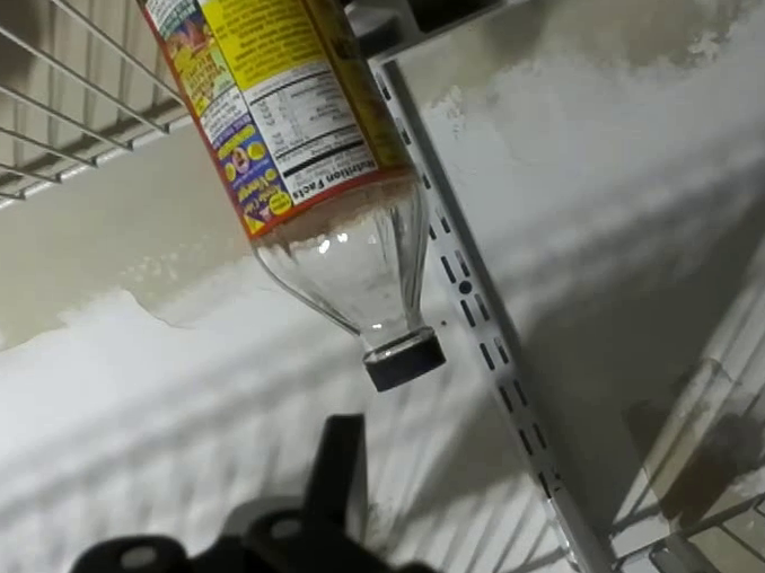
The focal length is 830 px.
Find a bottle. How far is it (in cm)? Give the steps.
Location: (286, 87)
Opposite edges: (221, 178), (382, 104)
Size in pixels = √((382 − 221)² + (178 − 104)²) = 177 px
True size ≈ 6.3 cm
Depth = focal length × true size / size in pixels = 830 × 6.3 / 177 = 29.5 cm
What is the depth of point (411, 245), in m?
0.313
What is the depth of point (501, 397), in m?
0.554
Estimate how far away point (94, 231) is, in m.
0.553
